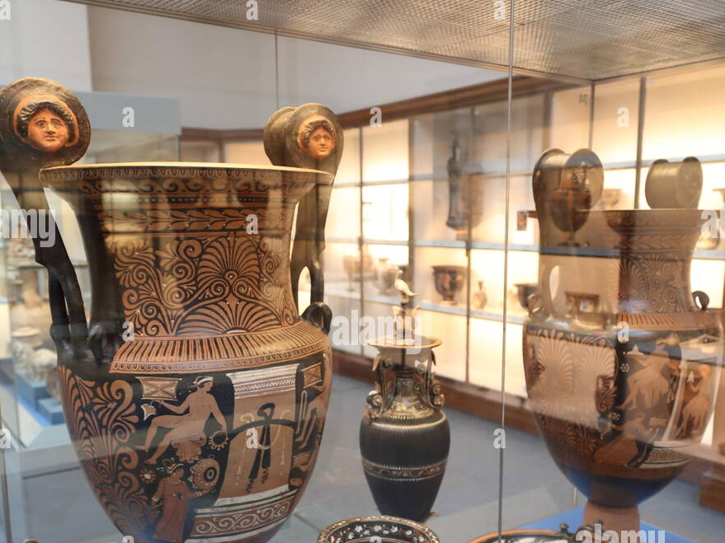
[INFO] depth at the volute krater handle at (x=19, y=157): 1.2 meters
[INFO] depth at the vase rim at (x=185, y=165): 1.2 meters
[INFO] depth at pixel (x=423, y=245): 1.7 meters
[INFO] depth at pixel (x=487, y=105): 1.7 meters
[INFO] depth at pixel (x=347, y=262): 1.6 meters
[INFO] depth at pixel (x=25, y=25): 1.4 meters
